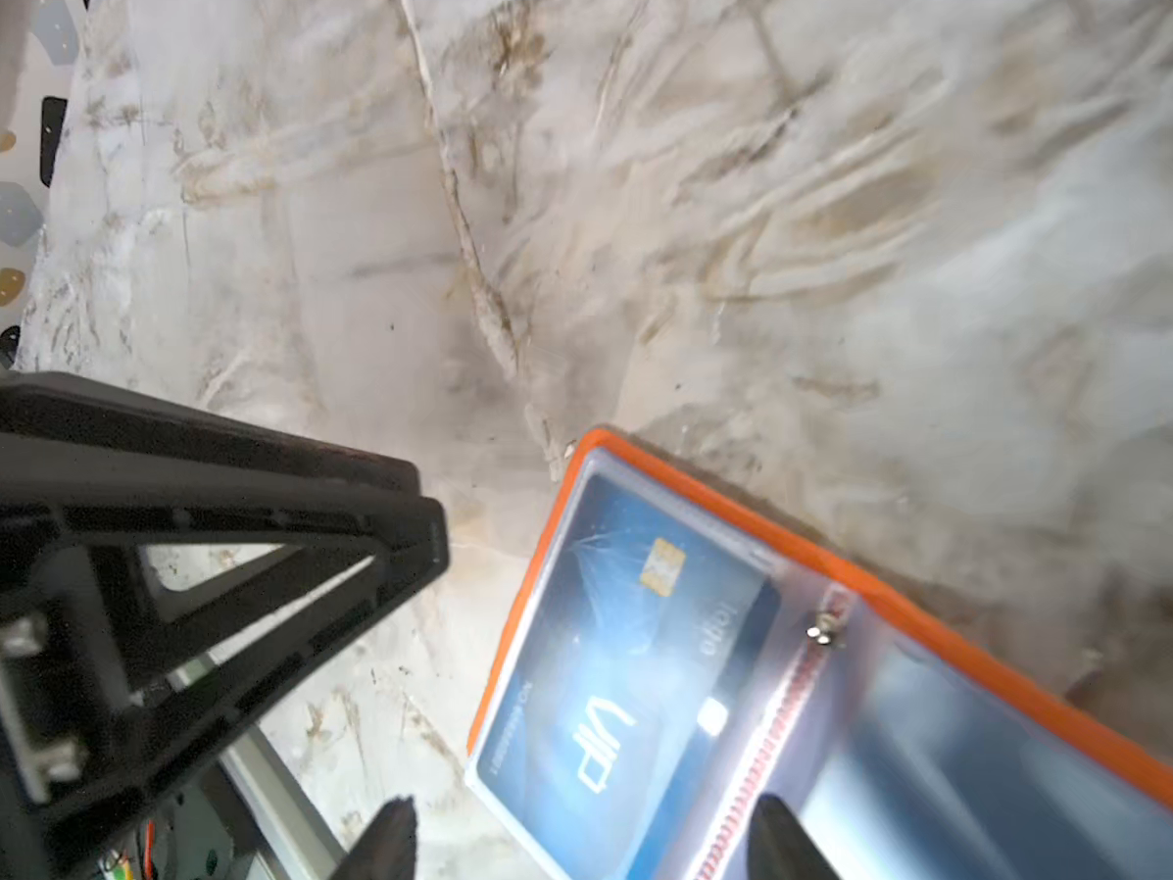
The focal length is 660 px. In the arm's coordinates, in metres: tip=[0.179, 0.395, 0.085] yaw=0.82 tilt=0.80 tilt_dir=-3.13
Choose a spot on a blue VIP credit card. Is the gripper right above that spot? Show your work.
Blue VIP credit card: at (651, 620)
Going straight down, the gripper lands at: (736, 727)
Offset right in the image ≈ -0.020 m
Offset up in the image ≈ 0.020 m
Image right, in the arm's axes = (cos(yaw), sin(yaw)) = (cos(0.82), sin(0.82)) = (0.682, 0.731)
Image up, in the arm's axes = (-sin(yaw), cos(yaw)) = (-0.731, 0.682)
Move = offset right × image right + offset up × image up = -0.020 × (0.682, 0.731) + 0.020 × (-0.731, 0.682) = (-0.028, -0.001) m
Target = tip + move = (0.179, 0.395) + (-0.028, -0.001) = (0.151, 0.394) m
Length of the move = √((-0.028)² + (-0.001)²) = 0.028 m
Lined up (within 0.02 m)? 0.028 ≥ 0.02, so no
